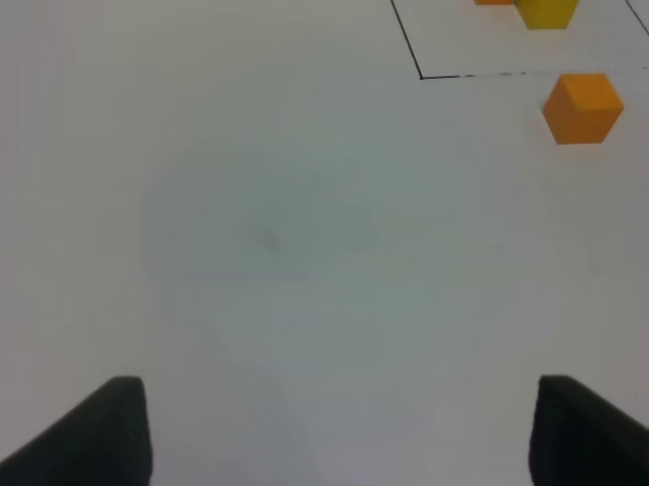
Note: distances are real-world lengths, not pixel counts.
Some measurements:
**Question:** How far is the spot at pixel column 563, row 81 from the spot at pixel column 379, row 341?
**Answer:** 26.5 centimeters.

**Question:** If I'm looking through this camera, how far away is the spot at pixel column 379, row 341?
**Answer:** 37.3 centimeters.

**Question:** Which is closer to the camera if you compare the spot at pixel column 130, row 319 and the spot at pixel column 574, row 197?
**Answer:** The spot at pixel column 130, row 319.

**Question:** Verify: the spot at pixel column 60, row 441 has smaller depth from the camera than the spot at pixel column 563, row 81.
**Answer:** Yep.

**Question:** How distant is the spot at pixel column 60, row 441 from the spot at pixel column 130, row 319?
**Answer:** 28.3 centimeters.

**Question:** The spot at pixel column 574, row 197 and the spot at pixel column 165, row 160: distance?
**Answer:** 30.3 centimeters.

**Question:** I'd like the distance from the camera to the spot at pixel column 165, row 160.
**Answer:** 45.0 centimeters.

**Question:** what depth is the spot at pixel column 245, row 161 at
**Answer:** 45.6 centimeters.

